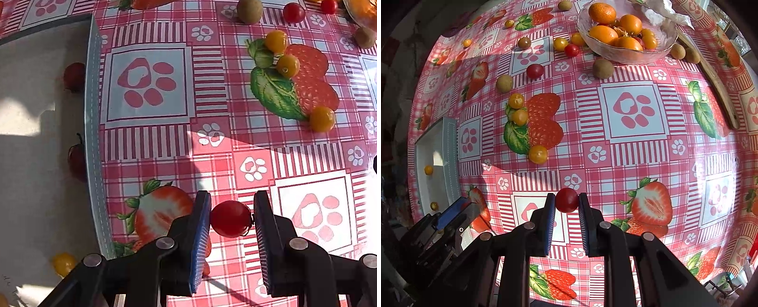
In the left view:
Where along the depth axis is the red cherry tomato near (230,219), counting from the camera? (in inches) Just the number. 4.4
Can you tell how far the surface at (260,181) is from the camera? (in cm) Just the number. 17.5
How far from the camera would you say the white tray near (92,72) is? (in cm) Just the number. 16.4
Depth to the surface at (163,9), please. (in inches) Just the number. 7.9
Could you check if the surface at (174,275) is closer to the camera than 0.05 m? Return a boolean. false
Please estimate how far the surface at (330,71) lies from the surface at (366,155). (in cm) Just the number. 8.8
